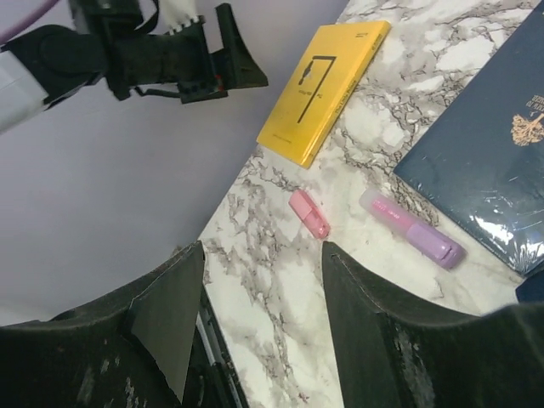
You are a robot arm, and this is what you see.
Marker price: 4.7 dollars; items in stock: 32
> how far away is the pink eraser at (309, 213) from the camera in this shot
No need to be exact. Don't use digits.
Sixteen inches.
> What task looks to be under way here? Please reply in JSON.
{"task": "possibly picking up or arranging items on a marble-patterned surface", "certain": false}
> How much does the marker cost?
4.7 dollars
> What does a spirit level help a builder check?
It shows whether a surface is truly horizontal or vertical.
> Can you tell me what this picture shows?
A robot's or hand-held gripper's black fingers are over a marble-patterned surface with a few books and small pink and purple items, while another dark gripper-like device appears at the upper left.
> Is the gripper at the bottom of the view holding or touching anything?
No, its fingers are open and don't appear to be holding anything.
